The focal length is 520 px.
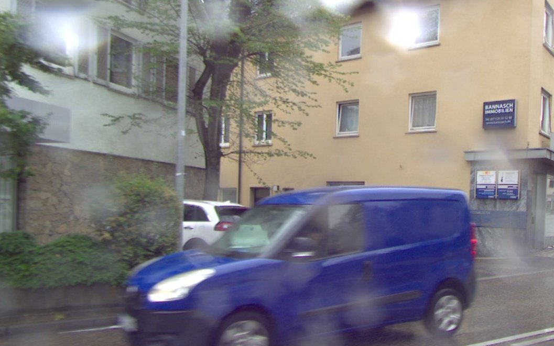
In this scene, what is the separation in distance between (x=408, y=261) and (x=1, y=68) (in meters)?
5.87

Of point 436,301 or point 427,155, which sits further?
point 427,155

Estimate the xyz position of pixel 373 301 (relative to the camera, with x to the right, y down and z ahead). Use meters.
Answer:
(1.08, 1.37, 5.60)

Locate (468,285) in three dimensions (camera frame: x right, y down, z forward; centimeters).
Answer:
(239, 134, 619)

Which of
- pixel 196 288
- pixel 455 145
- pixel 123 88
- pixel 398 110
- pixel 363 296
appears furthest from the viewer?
pixel 398 110

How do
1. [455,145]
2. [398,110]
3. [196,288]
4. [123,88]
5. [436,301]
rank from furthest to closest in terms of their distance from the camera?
[398,110] > [455,145] > [123,88] > [436,301] > [196,288]

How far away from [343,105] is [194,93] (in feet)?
24.0

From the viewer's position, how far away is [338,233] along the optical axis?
6.36 metres

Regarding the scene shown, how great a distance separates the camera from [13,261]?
23.3 ft

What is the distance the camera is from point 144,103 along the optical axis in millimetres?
14791

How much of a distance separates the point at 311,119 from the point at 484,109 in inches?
276

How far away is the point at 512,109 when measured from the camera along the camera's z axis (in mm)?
15524

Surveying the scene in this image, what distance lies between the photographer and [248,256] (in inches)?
213

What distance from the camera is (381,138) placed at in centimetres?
1861

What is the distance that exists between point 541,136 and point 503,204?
3.19m

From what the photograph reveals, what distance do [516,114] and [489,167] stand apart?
67.4 inches

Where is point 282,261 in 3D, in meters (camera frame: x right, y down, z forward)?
(0.06, 0.85, 5.06)

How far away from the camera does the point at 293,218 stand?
5125 mm

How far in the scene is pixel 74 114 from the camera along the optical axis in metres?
12.5

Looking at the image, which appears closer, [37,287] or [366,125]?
[37,287]

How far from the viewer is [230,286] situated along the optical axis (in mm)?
4956

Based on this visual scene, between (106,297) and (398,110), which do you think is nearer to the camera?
(106,297)

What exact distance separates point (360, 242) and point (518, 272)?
7.39 metres
